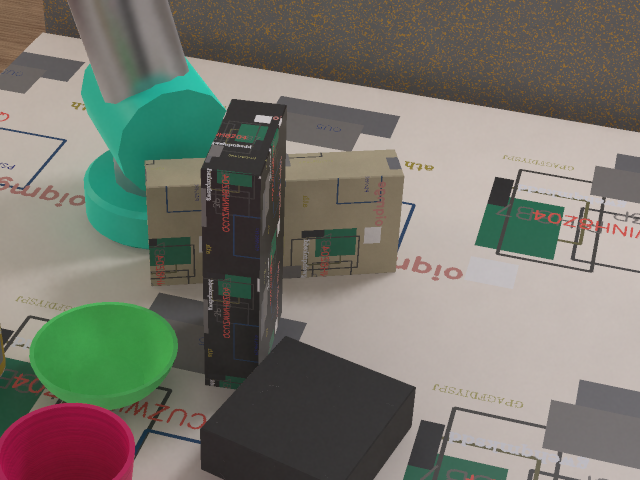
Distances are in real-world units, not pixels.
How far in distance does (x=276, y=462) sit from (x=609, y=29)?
0.581m

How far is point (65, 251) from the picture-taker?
99.3 cm

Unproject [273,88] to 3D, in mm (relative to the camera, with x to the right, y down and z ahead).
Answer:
(-44, -144, 1214)

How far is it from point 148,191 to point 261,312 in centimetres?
13.7

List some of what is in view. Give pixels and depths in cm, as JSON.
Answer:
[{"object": "bowl", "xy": [104, 354], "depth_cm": 89.1}]

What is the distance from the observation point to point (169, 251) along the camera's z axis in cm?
94.4

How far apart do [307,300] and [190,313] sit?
88 mm

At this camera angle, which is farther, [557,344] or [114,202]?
[114,202]

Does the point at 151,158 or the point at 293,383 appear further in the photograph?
the point at 151,158

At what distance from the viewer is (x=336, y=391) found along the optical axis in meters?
0.821

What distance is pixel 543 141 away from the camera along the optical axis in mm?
1154

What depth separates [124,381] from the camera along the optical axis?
2.854 ft

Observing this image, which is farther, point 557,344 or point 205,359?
point 557,344

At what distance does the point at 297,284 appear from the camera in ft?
3.184

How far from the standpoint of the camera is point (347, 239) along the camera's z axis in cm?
96.1

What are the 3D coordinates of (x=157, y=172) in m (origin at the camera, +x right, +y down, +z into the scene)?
(-0.118, -0.049, 0.925)

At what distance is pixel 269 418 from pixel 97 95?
315 mm

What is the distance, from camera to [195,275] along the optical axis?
961 mm
